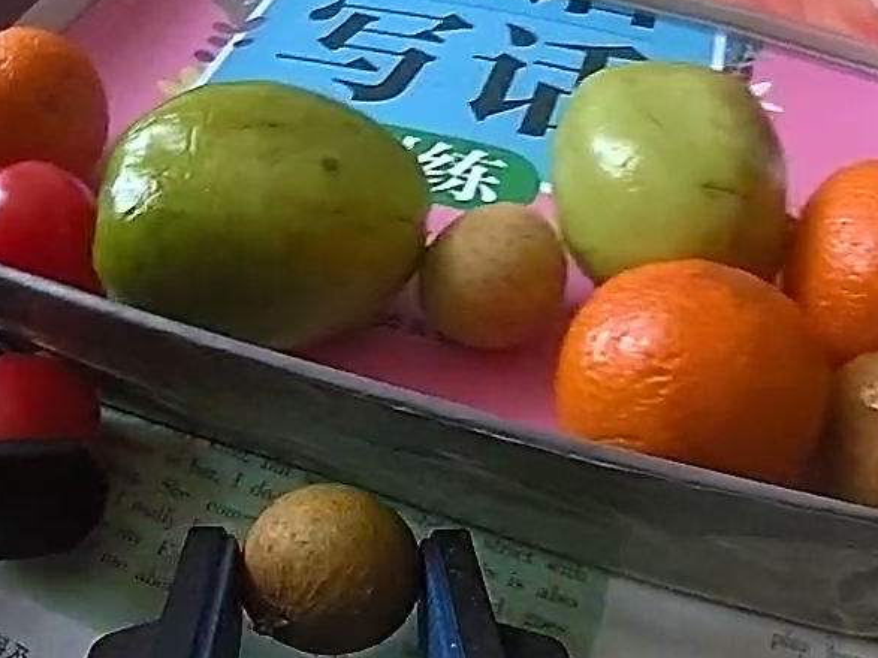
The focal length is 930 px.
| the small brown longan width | 2.3 cm |
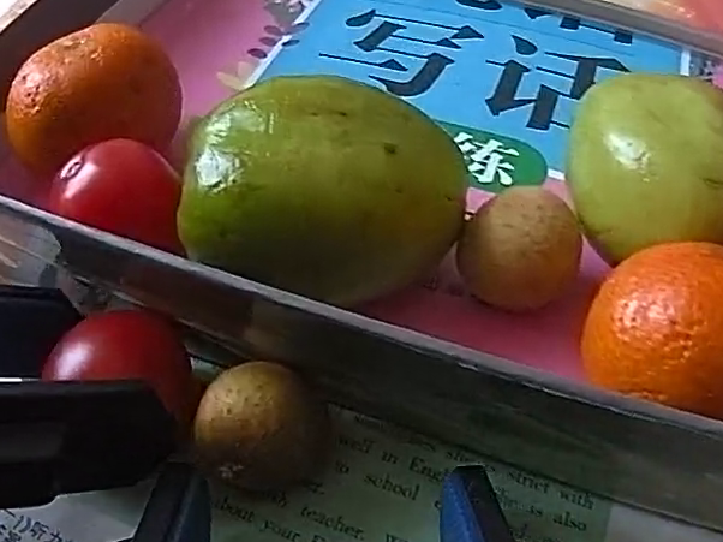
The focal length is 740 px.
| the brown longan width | 2.4 cm |
